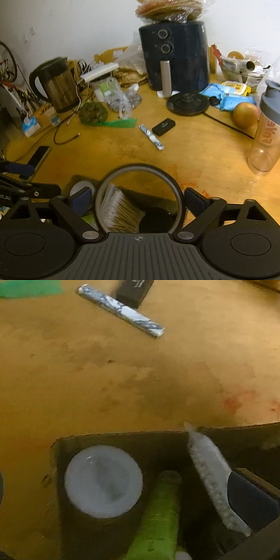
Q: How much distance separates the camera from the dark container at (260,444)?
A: About 12 inches.
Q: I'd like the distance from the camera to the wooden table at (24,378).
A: About 14 inches.
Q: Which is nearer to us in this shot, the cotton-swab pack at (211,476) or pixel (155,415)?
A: The cotton-swab pack at (211,476).
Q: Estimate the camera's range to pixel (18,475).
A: About 12 inches.
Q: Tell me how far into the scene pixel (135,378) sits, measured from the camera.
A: About 15 inches.
